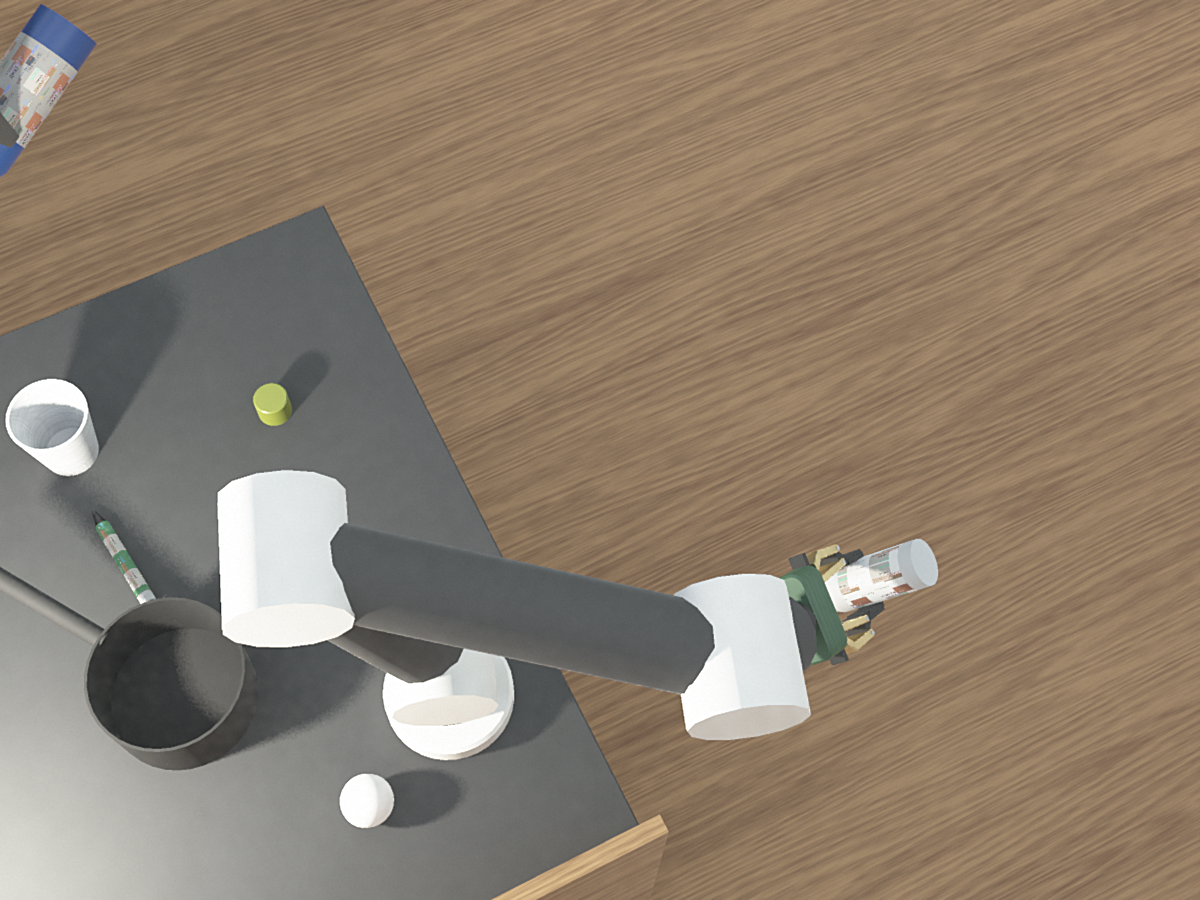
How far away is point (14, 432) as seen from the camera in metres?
1.836

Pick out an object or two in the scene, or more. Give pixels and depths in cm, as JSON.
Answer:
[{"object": "bottle", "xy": [883, 576], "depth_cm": 158.2}, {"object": "marker", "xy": [122, 559], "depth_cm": 185.1}]

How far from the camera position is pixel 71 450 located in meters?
1.841

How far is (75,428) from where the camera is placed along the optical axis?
1.933m

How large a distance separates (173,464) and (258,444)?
0.335 feet

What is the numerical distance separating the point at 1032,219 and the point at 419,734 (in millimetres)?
1682

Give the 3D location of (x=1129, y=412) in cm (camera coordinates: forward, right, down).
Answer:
(275.7, 90.5, -6.4)

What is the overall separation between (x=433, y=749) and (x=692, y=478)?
1040 mm

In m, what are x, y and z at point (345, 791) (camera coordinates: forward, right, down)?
(1.717, -0.271, 0.363)

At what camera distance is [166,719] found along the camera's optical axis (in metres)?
1.788

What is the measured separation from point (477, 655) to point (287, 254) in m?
0.672

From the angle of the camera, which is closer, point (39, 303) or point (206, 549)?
point (206, 549)

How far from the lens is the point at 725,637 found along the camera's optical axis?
1381 mm

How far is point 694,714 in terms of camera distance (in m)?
1.381

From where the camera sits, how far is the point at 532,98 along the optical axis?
3006mm

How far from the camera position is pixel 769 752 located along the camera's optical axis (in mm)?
2505

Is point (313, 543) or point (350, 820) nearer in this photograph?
point (313, 543)

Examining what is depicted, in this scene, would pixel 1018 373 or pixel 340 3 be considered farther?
pixel 340 3
